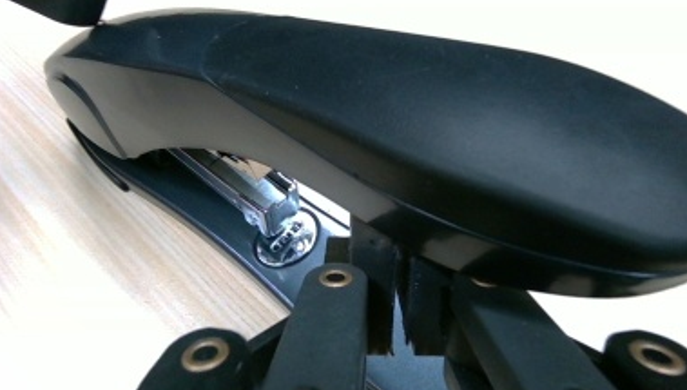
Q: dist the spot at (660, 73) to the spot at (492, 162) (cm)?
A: 26.7 cm
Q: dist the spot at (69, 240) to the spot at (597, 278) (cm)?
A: 20.0 cm
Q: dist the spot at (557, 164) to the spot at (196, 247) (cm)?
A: 15.4 cm
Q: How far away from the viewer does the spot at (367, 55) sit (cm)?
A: 7.6 cm
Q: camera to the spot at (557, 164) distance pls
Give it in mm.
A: 60 mm
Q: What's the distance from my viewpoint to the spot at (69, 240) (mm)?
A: 177 mm
